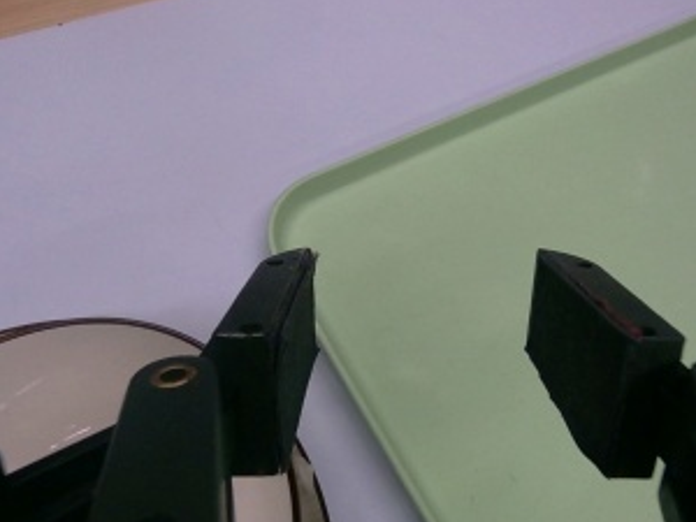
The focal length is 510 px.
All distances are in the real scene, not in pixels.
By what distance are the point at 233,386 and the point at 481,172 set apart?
29.9 cm

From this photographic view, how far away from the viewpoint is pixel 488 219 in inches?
12.95

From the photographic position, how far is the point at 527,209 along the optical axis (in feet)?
1.085

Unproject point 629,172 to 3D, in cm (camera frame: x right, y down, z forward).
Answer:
(19.8, -6.2, 34.1)

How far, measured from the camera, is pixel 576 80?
371 millimetres

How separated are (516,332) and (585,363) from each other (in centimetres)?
22.4

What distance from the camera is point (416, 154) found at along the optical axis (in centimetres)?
34.7

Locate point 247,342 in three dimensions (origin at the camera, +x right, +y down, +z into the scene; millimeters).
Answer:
(-15, 12, 76)

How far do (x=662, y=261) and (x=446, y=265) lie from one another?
140mm

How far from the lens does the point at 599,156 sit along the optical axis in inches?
13.69

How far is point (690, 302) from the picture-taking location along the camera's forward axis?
299 millimetres

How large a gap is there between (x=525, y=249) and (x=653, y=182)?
111mm

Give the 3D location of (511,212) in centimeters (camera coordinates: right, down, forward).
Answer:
(10.9, -3.2, 33.0)

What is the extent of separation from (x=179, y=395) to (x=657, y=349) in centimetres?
6.8

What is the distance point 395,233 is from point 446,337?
0.075 meters

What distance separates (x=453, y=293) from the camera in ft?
1.015

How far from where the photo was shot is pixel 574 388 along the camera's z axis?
88mm

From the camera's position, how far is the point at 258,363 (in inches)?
3.01
